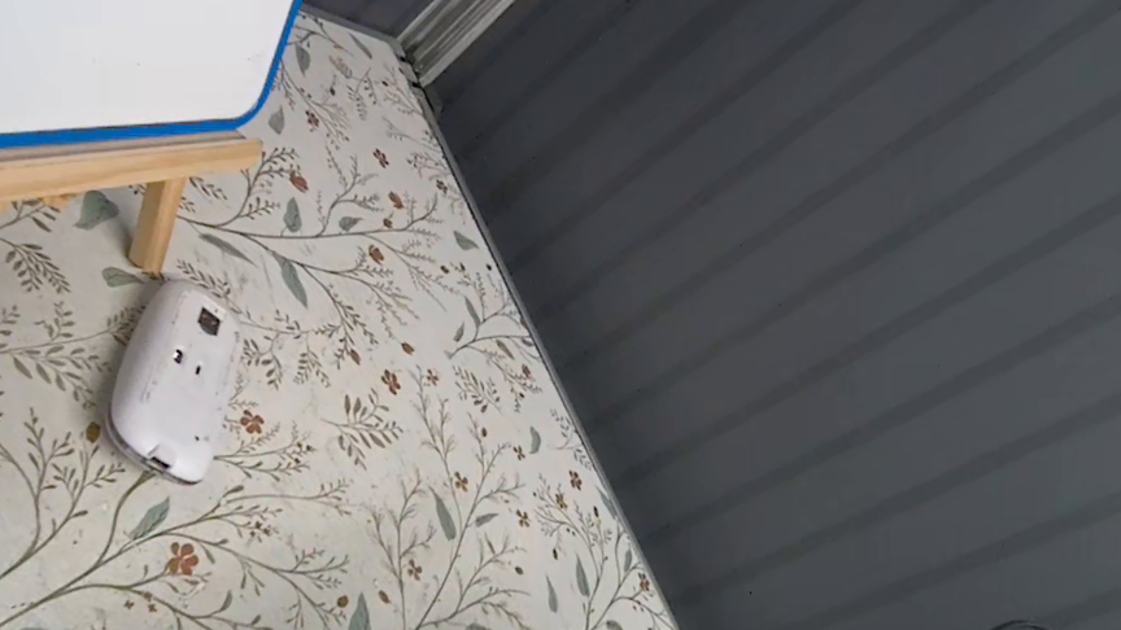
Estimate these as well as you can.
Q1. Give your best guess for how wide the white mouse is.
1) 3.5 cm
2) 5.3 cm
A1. 2

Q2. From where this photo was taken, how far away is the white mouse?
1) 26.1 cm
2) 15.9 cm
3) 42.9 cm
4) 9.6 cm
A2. 3

